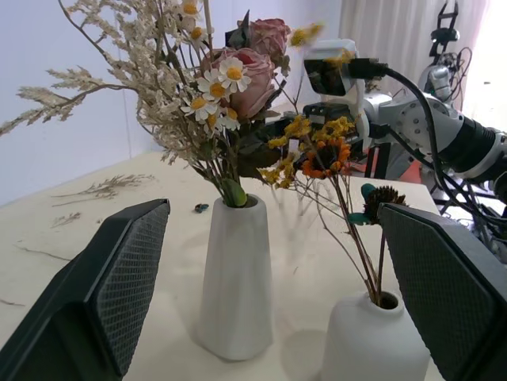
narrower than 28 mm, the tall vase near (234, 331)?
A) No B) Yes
A
